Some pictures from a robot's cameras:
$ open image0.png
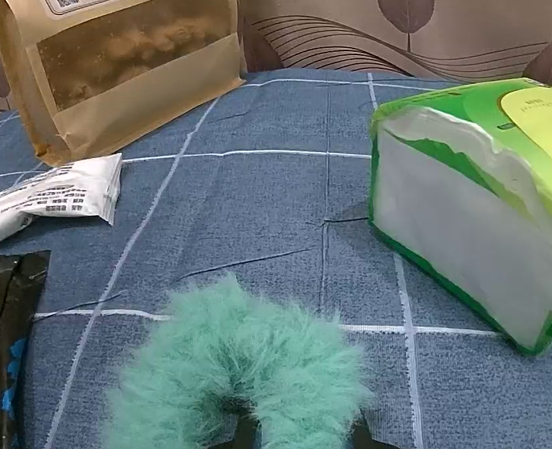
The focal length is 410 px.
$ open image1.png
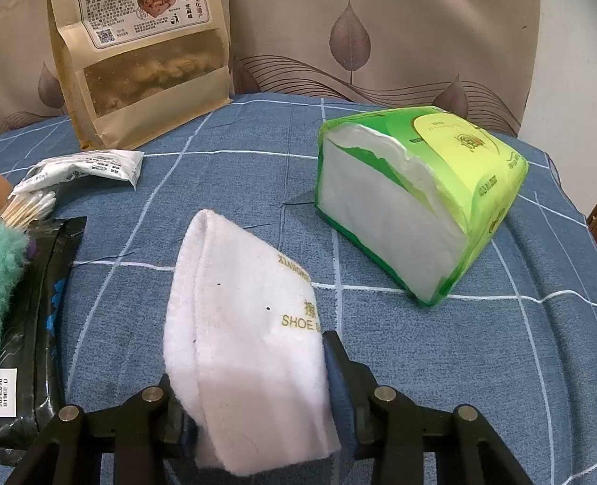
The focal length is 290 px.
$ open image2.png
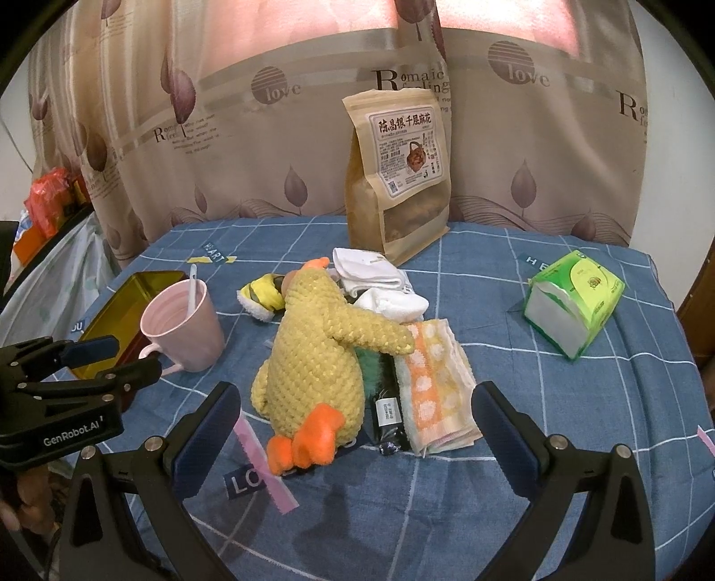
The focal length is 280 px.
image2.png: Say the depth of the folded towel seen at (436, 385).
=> about 20.9 centimeters
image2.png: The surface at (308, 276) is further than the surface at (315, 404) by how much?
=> about 9.8 centimeters
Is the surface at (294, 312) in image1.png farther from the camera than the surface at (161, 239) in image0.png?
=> no
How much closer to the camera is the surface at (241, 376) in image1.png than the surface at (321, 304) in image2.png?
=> 15.7 centimeters
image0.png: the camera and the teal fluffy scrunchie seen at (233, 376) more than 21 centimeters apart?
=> no
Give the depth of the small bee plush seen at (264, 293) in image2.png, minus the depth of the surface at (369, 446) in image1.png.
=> 26.1 centimeters
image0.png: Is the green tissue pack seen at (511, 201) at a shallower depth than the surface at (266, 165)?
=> yes
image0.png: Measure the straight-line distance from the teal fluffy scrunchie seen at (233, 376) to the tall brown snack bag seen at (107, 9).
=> about 21.4 centimeters
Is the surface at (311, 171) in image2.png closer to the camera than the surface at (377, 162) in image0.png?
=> no
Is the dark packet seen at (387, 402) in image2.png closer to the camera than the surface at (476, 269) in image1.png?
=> no
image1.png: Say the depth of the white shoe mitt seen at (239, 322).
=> about 8.5 centimeters
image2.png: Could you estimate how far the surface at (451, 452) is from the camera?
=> about 19.7 centimeters
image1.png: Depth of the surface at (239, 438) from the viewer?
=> about 6.4 centimeters
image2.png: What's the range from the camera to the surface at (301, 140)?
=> about 44.9 centimeters
